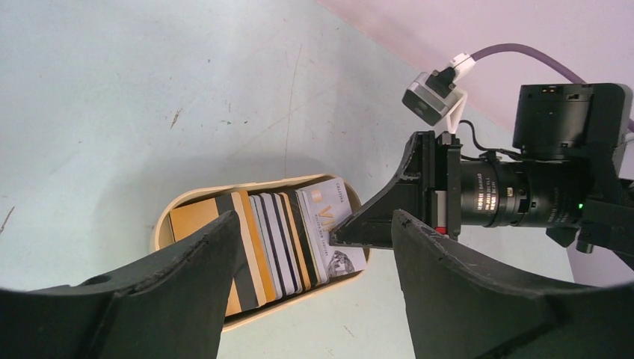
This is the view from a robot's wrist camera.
distance from camera to pixel [514, 47] (m)? Roughly is fine.

0.51 m

please estimate depth for the white card at [336, 220]
Give it in m. Roughly is fine.

0.29 m

Tell me if pixel [427, 25] is nearer to the camera than 1 m. True or false?

True

Compute the depth of pixel [131, 218] in camera coordinates. Give it in m. Roughly is fine.

0.24 m

i need the depth for pixel [307, 19]
Give it in m. Roughly is fine.

0.44 m

